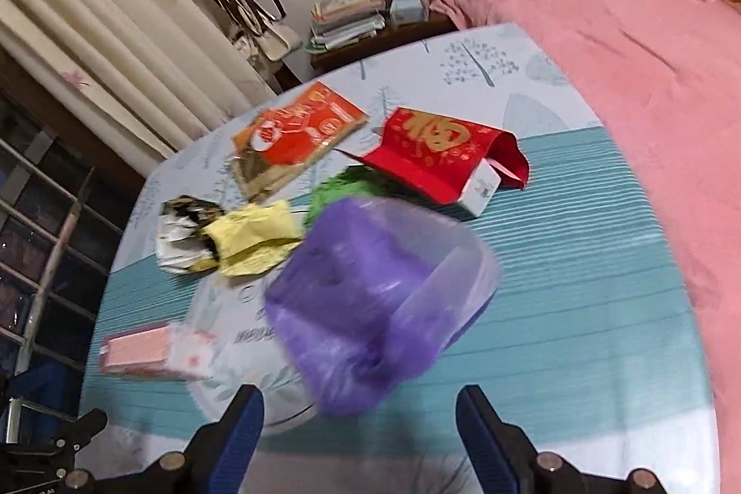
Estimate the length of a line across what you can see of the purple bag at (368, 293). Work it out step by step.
Actual size ≈ 8.1 cm
Endpoints: (308, 234), (436, 359)
Size in the image = √((436 - 308)² + (359 - 234)²) = 179 px
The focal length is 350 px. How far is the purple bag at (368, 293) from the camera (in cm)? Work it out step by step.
Depth = focal length · actual size / size in the image = 350 · 8.1 / 179 = 15.8 cm
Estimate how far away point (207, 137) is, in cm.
50.7
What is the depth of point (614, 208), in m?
0.191
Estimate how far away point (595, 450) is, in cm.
14.5
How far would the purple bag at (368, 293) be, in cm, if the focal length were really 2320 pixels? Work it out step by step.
Depth = focal length · actual size / size in the image = 2320 · 8.1 / 179 = 105.0 cm
